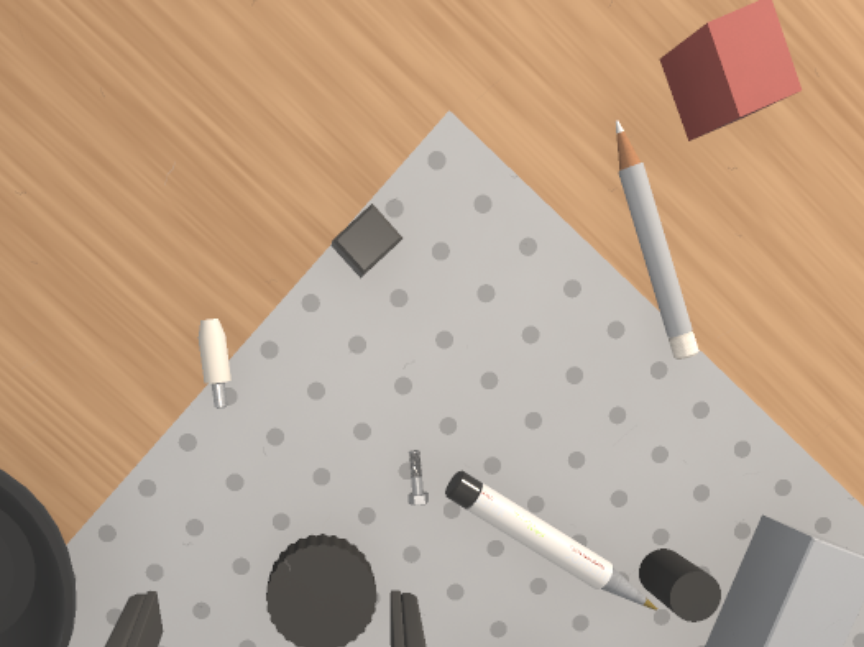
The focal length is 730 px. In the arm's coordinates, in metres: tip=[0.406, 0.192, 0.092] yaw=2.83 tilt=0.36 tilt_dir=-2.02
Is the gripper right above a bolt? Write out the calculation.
Bolt: pixel (416, 481)
Where the gripper would land: (302, 435)
Gap right in the picture: about 0.048 m
Gap up in the picture: about -0.020 m
Picture right, in the arm's axes = (cos(yaw), sin(yaw)) = (cos(2.83), sin(2.83)) = (-0.952, 0.307)
Picture up, in the arm's axes = (-sin(yaw), cos(yaw)) = (-0.307, -0.952)
Move = gap right * picture right + gap up * picture up = 0.048 * (-0.952, 0.307) + (-0.020) * (-0.307, -0.952) = (-0.040, 0.034) m
New position = tip + move = (0.406, 0.192) + (-0.040, 0.034) = (0.366, 0.226) m
Distance to move = sqrt((-0.040)^2 + 0.034^2) = 0.052 m
Lined up (within 0.02 m)? 0.052 >= 0.02, so no
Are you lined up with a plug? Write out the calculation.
Plug: pixel (214, 360)
Where the gripper would land: (302, 435)
Gap right in the picture: about -0.036 m
Gap up in the picture: about 0.033 m
Picture right, in the arm's axes = (cos(yaw), sin(yaw)) = (cos(2.83), sin(2.83)) = (-0.952, 0.307)
Picture up, in the arm's axes = (-sin(yaw), cos(yaw)) = (-0.307, -0.952)
Move = gap right * picture right + gap up * picture up = -0.036 * (-0.952, 0.307) + 0.033 * (-0.307, -0.952) = (0.024, -0.042) m
New position = tip + move = (0.406, 0.192) + (0.024, -0.042) = (0.430, 0.150) m
Distance to move = sqrt(0.024^2 + (-0.042)^2) = 0.048 m
Lined up (within 0.02 m)? 0.048 >= 0.02, so no
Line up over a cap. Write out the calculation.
Cap: pixel (321, 593)
Where the gripper would land: (302, 435)
Gap right in the picture: about 0.008 m
Gap up in the picture: about -0.066 m
Picture right, in the arm's axes = (cos(yaw), sin(yaw)) = (cos(2.83), sin(2.83)) = (-0.952, 0.307)
Picture up, in the arm's axes = (-sin(yaw), cos(yaw)) = (-0.307, -0.952)
Move = gap right * picture right + gap up * picture up = 0.008 * (-0.952, 0.307) + (-0.066) * (-0.307, -0.952) = (0.013, 0.065) m
New position = tip + move = (0.406, 0.192) + (0.013, 0.065) = (0.419, 0.257) m
Distance to move = sqrt(0.013^2 + 0.065^2) = 0.066 m
Already lined up (within 0.02 m)? 0.066 >= 0.02, so no
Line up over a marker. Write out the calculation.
Marker: pixel (541, 537)
Where the gripper would land: (302, 435)
Gap right in the picture: about 0.101 m
Gap up in the picture: about -0.043 m
Picture right, in the arm's axes = (cos(yaw), sin(yaw)) = (cos(2.83), sin(2.83)) = (-0.952, 0.307)
Picture up, in the arm's axes = (-sin(yaw), cos(yaw)) = (-0.307, -0.952)
Move = gap right * picture right + gap up * picture up = 0.101 * (-0.952, 0.307) + (-0.043) * (-0.307, -0.952) = (-0.083, 0.072) m
New position = tip + move = (0.406, 0.192) + (-0.083, 0.072) = (0.323, 0.264) m
Distance to move = sqrt((-0.083)^2 + 0.072^2) = 0.110 m
Already lined up (within 0.02 m)? 0.110 >= 0.02, so no
